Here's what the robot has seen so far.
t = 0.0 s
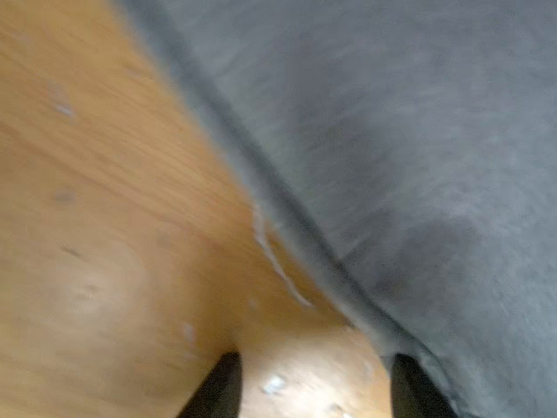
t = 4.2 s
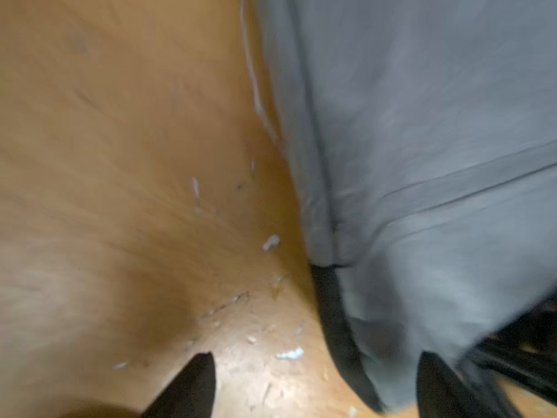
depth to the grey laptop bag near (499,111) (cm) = 11
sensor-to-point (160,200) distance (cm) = 10
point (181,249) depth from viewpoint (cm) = 11
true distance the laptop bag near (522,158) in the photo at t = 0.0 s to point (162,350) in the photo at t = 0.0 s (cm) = 12
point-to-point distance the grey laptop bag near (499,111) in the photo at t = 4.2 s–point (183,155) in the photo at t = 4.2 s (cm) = 12
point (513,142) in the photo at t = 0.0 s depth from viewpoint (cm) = 8
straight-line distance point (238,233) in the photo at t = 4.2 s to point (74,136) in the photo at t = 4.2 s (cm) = 6
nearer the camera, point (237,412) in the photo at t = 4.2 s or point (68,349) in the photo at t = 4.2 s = point (68,349) in the photo at t = 4.2 s
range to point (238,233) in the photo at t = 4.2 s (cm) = 11
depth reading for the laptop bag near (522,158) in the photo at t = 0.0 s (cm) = 8
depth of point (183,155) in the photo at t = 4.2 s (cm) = 10
